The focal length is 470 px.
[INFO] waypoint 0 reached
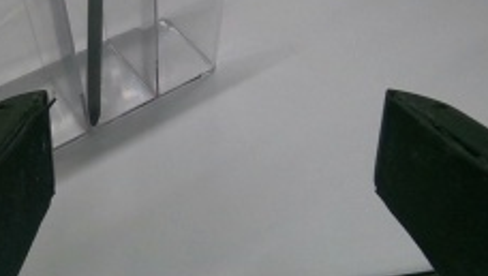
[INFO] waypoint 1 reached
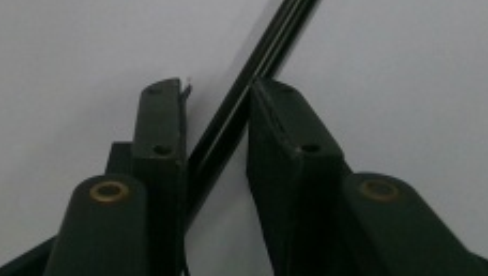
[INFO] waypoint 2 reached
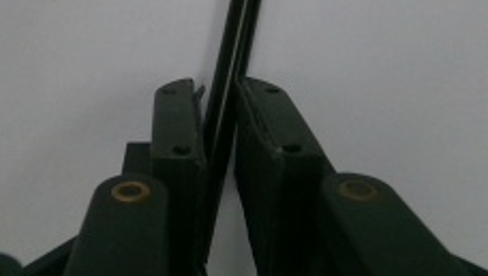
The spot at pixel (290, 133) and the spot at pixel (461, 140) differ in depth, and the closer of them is the spot at pixel (290, 133).
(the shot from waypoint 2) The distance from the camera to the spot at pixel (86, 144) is 4 inches.
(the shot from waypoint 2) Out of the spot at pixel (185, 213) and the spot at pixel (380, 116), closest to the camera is the spot at pixel (185, 213).
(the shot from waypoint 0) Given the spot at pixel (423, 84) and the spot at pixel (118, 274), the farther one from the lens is the spot at pixel (423, 84).
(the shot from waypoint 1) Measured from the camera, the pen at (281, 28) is 5 inches away.
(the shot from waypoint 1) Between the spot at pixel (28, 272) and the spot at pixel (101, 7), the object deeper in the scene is the spot at pixel (101, 7).
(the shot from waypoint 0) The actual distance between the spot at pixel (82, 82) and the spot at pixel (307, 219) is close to 5 inches.
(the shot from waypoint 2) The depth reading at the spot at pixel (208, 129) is 4 inches.
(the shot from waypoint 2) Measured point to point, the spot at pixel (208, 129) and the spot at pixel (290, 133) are 1 inch apart.
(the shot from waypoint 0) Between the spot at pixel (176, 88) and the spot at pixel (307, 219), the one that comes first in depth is the spot at pixel (307, 219).
